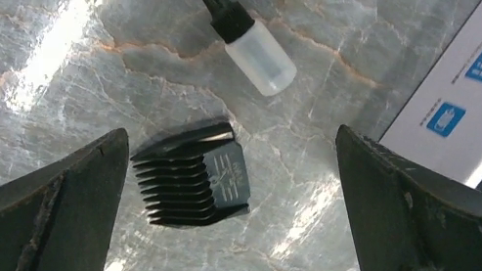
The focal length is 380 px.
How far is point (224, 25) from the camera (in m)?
0.163
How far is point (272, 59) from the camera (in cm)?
17.4
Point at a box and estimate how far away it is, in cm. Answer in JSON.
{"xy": [468, 113], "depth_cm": 16.5}
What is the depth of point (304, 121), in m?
0.200
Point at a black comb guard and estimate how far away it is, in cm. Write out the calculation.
Pixel: (193, 177)
Edges: (143, 194), (244, 164)
Size in pixels = √((244 - 143)² + (194 - 164)²) = 105 px
Physical size ≈ 5.3 cm
Depth = focal length · physical size / size in pixels = 380 · 5.3 / 105 = 19.2 cm
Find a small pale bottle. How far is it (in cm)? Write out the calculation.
Pixel: (253, 48)
Edges: (229, 53), (264, 25)
Size in pixels = √((264 - 229)² + (53 - 25)²) = 45 px
Physical size ≈ 2.0 cm
Depth = focal length · physical size / size in pixels = 380 · 2.0 / 45 = 16.9 cm
